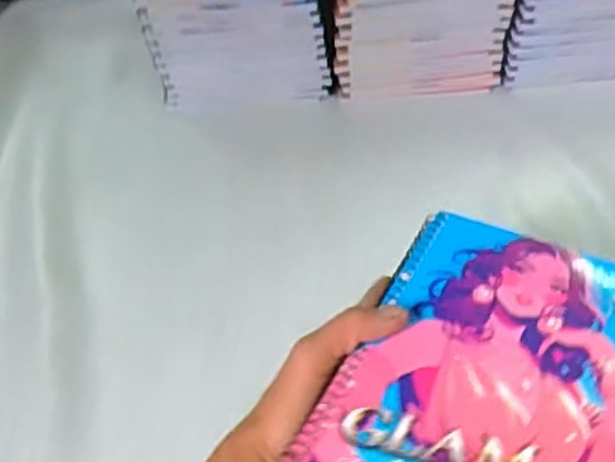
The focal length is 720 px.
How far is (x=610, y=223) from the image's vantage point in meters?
0.57

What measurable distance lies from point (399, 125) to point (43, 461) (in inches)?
16.50

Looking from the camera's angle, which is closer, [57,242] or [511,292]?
[511,292]

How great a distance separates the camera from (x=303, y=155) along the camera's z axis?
0.66 m

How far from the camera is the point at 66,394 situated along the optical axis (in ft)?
1.64

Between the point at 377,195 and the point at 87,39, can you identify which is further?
the point at 87,39

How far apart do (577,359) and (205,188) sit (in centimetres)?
36.7

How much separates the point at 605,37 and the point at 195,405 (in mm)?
498

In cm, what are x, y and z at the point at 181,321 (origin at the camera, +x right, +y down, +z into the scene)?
(-9.1, 6.7, 53.1)

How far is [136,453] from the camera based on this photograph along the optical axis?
47.0cm

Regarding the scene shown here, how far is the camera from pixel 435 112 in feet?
2.29

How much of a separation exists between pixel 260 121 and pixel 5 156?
0.23m

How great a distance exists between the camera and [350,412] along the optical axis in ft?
1.13

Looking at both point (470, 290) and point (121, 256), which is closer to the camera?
point (470, 290)

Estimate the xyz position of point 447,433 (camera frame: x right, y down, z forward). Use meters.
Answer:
(0.066, 0.096, 0.330)

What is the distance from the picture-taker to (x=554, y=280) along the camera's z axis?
39.1 cm

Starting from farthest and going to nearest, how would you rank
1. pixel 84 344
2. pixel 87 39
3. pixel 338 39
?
pixel 87 39, pixel 338 39, pixel 84 344

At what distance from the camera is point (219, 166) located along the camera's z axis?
651 mm

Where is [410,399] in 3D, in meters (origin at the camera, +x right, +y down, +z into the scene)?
(0.051, 0.083, 0.346)

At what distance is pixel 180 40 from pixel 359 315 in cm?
39.6

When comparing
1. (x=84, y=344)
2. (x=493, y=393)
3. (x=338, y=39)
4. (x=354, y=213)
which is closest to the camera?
(x=493, y=393)

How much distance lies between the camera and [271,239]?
0.59m

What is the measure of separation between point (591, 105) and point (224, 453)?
1.658 ft
